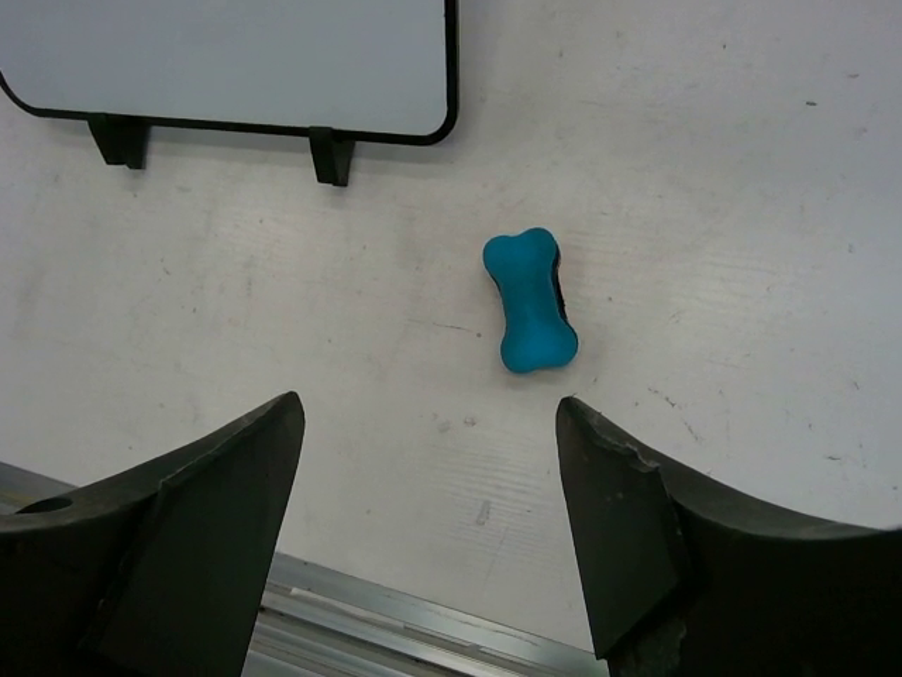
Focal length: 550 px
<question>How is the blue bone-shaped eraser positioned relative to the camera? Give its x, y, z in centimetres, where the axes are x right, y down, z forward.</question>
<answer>(3.6, -4.3, 28.1)</answer>
